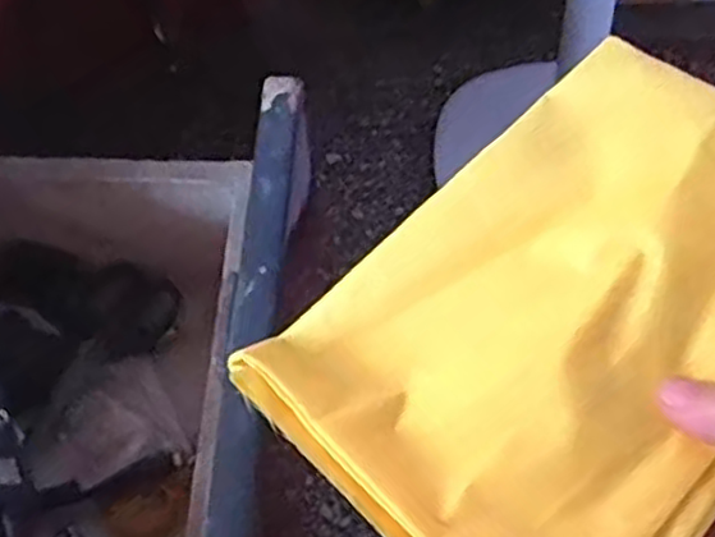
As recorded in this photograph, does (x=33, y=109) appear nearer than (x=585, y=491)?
No

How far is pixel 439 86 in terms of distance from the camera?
1466 millimetres

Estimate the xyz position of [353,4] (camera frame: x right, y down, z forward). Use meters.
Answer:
(-0.004, -0.467, 1.507)

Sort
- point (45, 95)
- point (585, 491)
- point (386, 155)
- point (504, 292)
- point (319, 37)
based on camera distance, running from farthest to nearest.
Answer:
1. point (319, 37)
2. point (386, 155)
3. point (45, 95)
4. point (504, 292)
5. point (585, 491)

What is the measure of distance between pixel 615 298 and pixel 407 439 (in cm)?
9.6

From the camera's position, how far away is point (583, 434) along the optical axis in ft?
0.95

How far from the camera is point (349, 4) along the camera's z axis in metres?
1.51

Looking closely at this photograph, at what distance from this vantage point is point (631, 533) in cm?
27.1

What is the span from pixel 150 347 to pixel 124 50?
814 millimetres

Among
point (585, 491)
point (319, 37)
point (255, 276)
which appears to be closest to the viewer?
point (585, 491)

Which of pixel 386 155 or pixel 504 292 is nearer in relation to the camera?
pixel 504 292

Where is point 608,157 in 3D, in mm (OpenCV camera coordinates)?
(105, -46, 343)

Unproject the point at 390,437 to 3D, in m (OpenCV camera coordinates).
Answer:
(0.012, 0.062, 0.298)

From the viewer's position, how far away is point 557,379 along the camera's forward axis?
300 millimetres

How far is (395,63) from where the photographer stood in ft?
5.08

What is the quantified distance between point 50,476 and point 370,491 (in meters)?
0.25

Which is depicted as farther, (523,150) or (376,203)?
(376,203)

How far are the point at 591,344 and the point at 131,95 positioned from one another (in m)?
1.07

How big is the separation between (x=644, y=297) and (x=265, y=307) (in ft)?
0.53

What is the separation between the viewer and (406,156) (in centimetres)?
137.7

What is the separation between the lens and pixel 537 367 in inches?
12.04

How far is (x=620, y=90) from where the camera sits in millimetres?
358

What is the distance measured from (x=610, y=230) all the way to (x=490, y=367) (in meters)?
0.07
